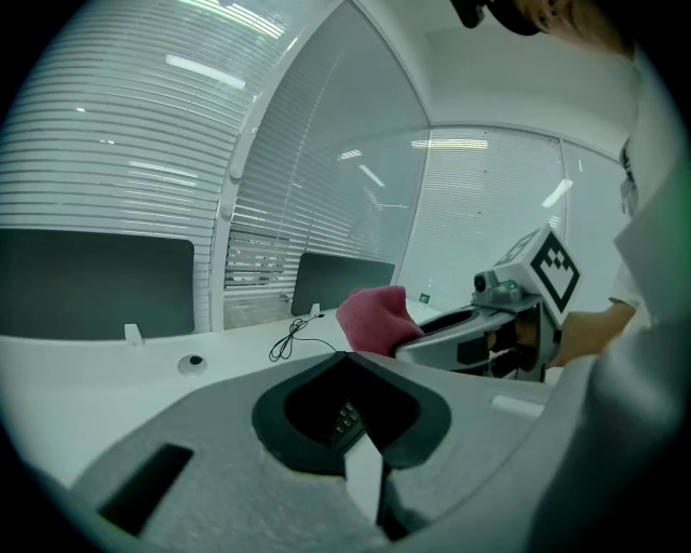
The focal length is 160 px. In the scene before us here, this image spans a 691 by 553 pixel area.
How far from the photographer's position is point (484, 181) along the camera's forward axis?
91.5 centimetres

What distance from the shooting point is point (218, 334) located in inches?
14.83

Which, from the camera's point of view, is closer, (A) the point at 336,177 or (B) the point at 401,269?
(A) the point at 336,177

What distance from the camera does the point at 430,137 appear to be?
1126 millimetres

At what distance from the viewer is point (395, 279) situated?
4.223 feet

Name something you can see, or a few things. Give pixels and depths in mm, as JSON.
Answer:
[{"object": "cloth", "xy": [373, 315], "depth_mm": 142}]

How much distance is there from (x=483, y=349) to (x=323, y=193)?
0.62 metres

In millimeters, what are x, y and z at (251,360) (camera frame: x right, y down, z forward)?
(-227, 210, 335)

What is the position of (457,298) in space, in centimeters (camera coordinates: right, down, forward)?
(83.0, 18.6, 106.4)

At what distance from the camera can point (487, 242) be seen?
93.7cm

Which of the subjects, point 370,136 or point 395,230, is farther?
point 395,230

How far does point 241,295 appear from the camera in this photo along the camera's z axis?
43.6 cm

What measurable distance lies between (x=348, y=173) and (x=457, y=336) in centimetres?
70.0

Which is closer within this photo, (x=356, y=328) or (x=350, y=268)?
(x=356, y=328)

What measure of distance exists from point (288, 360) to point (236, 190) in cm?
44.5

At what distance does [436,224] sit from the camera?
3.779 feet

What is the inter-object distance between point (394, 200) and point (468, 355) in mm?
1032

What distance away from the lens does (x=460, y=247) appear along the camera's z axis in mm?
1054
